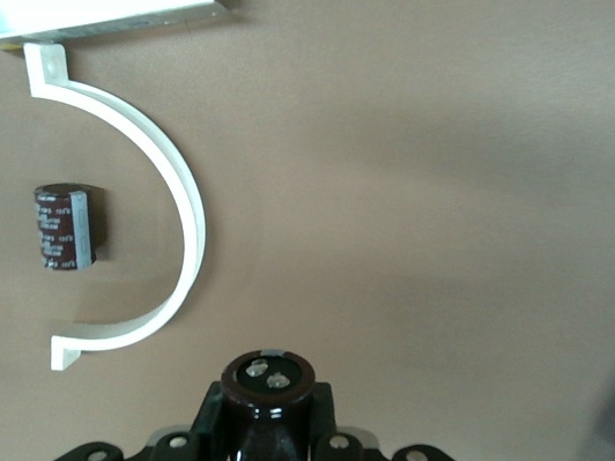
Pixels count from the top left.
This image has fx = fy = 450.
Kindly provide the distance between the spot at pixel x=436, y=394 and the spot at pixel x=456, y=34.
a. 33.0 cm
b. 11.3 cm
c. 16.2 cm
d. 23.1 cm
d.

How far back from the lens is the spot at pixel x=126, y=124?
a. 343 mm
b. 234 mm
b.

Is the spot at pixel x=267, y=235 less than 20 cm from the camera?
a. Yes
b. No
b.

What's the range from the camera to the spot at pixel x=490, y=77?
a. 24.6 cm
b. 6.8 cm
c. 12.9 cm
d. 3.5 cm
a.

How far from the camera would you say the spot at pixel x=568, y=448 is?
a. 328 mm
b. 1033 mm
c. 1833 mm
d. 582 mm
a.

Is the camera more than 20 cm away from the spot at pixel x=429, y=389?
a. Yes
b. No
a.

